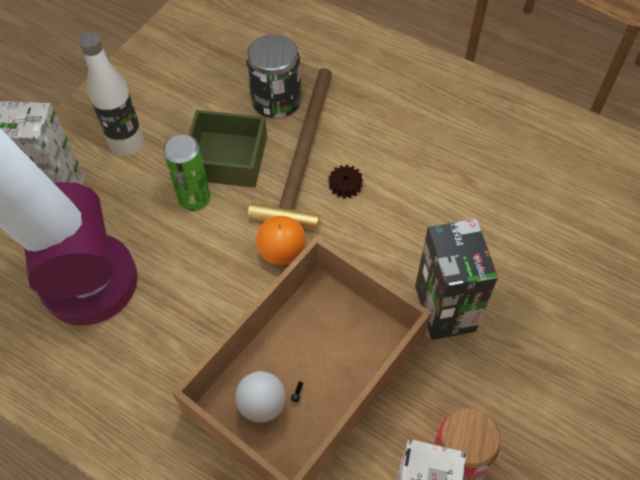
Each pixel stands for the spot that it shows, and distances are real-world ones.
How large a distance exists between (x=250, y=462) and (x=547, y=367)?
435mm

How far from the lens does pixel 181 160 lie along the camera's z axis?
107.2 centimetres

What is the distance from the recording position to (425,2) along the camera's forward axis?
2.37 m

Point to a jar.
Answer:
(471, 439)

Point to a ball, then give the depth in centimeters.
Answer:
(260, 397), 95.1 centimeters

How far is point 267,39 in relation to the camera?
121.8cm

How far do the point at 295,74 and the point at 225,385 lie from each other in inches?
20.46

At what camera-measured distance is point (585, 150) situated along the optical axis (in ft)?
4.08

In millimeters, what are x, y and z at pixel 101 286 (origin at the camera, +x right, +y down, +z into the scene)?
(-303, 65, 1023)

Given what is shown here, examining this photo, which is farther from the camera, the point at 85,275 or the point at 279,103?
the point at 279,103

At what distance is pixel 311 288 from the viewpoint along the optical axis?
110.6 cm

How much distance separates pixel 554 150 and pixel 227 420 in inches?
27.49

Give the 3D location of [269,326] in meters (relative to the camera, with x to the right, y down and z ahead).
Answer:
(-0.074, 0.126, 1.074)

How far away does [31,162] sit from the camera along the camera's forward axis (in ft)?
2.88

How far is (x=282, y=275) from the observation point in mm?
1036

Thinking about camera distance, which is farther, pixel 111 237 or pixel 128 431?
pixel 111 237

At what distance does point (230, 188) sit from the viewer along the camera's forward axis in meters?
1.21

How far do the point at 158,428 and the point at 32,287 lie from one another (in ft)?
0.83

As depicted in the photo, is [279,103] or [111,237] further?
[279,103]
